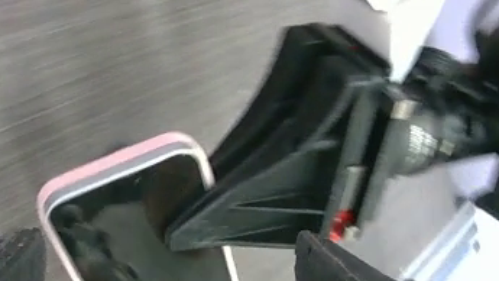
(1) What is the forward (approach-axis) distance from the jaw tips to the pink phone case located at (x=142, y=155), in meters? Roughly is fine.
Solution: around 0.09 m
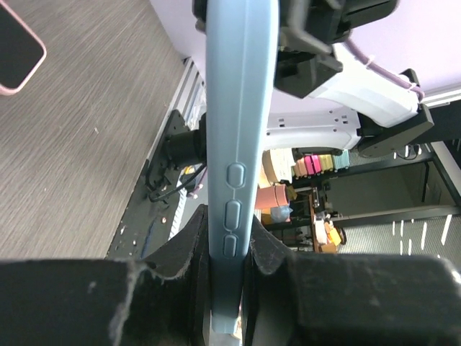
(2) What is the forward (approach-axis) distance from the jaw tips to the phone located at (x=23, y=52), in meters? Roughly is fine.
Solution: around 0.20 m
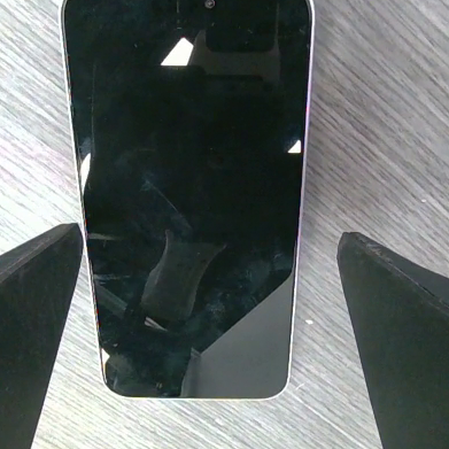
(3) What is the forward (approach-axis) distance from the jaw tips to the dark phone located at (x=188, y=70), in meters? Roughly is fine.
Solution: around 0.03 m
